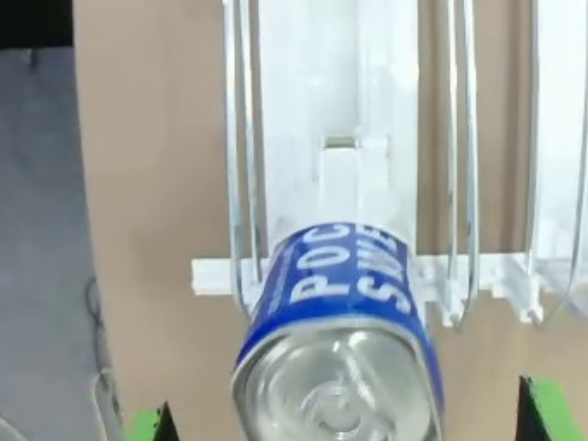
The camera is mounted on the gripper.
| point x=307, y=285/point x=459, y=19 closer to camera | point x=307, y=285 |
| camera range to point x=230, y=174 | 26.7 centimetres |
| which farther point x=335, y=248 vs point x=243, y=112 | point x=243, y=112 |
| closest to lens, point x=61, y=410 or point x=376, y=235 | point x=376, y=235 |
